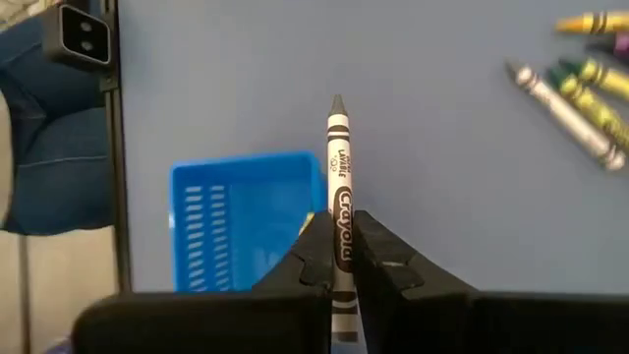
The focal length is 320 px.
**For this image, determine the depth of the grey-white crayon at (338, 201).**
The grey-white crayon at (338, 201) sits 11.0 centimetres from the camera.

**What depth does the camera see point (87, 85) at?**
From where the picture was taken, point (87, 85) is about 53.4 centimetres away.

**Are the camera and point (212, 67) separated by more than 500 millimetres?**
no

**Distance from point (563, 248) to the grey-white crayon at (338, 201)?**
The segment joining the grey-white crayon at (338, 201) and point (563, 248) has a length of 17.2 centimetres.

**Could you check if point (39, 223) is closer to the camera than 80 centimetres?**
yes

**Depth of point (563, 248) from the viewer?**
From the viewpoint of this photo, point (563, 248) is 19.5 centimetres away.

